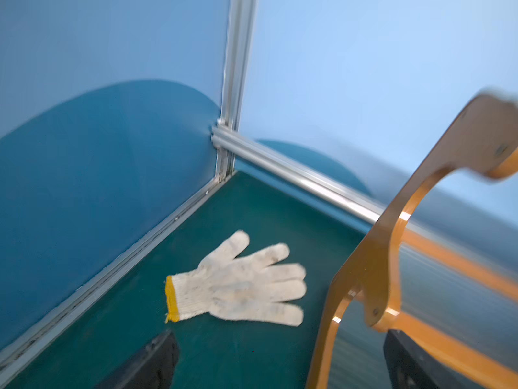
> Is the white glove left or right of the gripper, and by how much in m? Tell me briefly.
About 0.060 m to the left, I think.
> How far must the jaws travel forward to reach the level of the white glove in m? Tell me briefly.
Something like 0.166 m.
